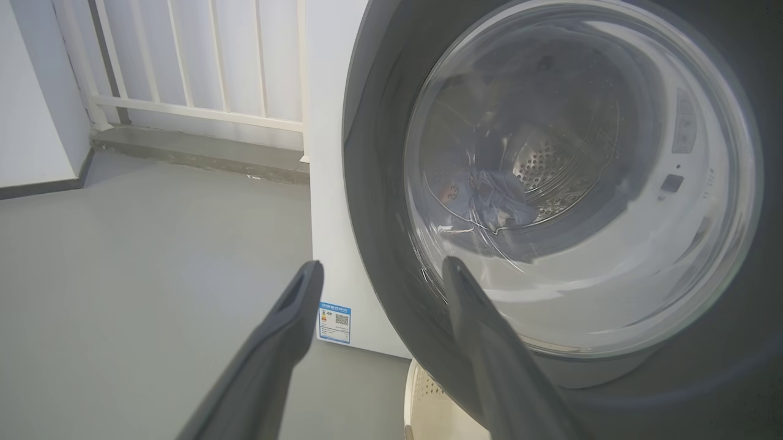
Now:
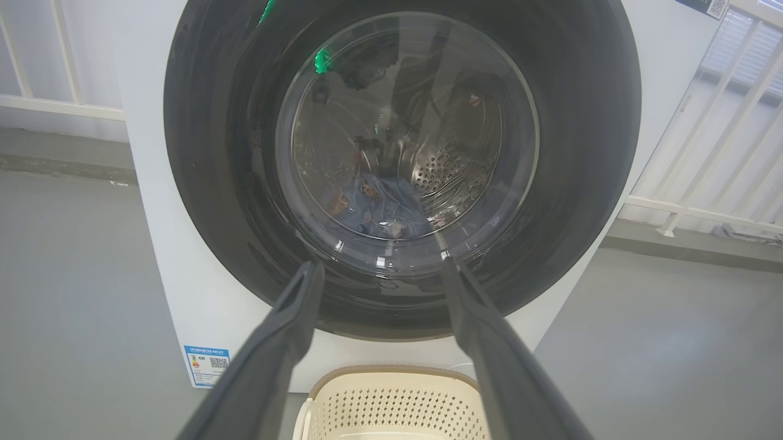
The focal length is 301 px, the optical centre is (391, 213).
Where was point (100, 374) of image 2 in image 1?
[247, 321]
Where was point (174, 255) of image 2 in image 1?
[324, 225]
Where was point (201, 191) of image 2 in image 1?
[358, 173]
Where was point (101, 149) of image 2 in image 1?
[240, 148]
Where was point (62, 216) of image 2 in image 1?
[212, 200]
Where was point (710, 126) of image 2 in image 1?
out of view
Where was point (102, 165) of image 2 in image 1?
[241, 161]
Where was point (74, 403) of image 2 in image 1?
[230, 340]
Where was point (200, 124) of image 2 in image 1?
[365, 121]
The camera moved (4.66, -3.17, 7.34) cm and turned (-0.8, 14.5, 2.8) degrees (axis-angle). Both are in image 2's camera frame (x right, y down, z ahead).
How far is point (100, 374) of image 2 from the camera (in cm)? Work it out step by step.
Match in image 1: (247, 321)
Lens distortion: too large to triangulate
Depth ≈ 51.2 cm
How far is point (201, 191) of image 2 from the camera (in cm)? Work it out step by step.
Match in image 1: (358, 173)
Lens distortion: small
Without the rotation = (358, 173) rotated by (0.8, -14.5, -2.8) degrees = (275, 170)
Disparity in x = 275 − 201 = 74 px
Pixels from centre = 275 − 391 = -116 px
Depth = (focal length × move right − pixels from centre × move ahead) ÷ disparity = (301 × 4.66 − (-116) × 7.34) ÷ 74 = (1402.66 − (-851.44)) ÷ 74 = 2254.1 ÷ 74 = 30.5 cm
